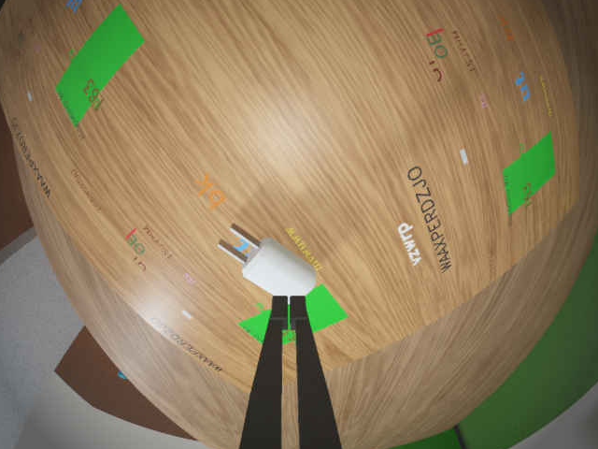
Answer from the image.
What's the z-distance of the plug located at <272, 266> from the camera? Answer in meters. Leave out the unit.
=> 0.123
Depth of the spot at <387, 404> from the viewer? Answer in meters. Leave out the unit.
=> 0.266
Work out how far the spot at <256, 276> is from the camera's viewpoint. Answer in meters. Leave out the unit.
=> 0.126
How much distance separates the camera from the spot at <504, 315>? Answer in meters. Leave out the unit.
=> 0.198
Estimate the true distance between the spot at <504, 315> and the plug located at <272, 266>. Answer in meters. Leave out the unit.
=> 0.277
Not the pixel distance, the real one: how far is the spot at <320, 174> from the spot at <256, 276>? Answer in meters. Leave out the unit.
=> 0.063
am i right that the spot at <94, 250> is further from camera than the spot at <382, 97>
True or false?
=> True
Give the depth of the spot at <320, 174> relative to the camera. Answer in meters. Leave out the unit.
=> 0.124
